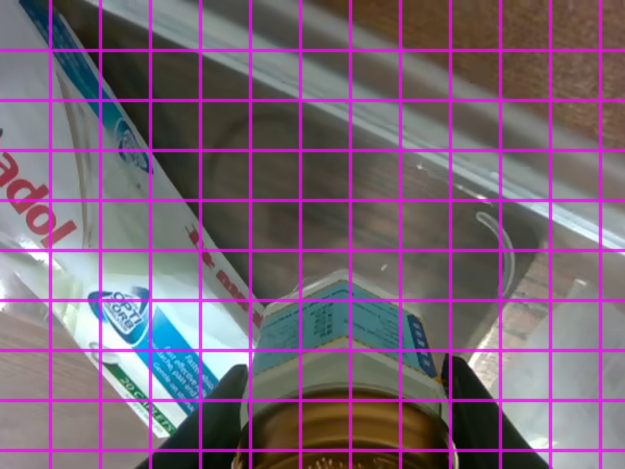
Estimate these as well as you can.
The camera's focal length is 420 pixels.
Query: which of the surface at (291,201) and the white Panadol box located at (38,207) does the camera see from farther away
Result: surface at (291,201)
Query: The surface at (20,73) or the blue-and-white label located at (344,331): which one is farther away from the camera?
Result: surface at (20,73)
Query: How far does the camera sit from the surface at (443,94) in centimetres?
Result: 13.0
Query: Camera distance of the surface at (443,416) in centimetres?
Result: 7.2
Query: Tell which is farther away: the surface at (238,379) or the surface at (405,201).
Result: surface at (405,201)
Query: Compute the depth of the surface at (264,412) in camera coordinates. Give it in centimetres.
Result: 7.3
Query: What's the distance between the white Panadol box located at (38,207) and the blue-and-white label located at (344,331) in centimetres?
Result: 8.5
